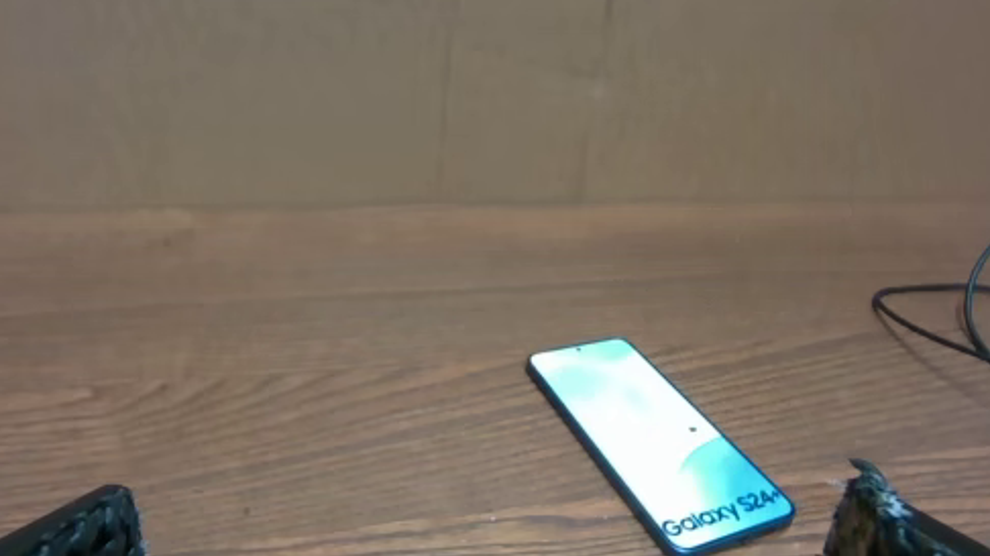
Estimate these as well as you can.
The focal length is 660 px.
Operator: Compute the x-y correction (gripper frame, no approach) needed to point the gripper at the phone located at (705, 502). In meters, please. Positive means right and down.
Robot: 0.12, 0.16
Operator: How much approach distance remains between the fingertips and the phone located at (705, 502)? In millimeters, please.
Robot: 173
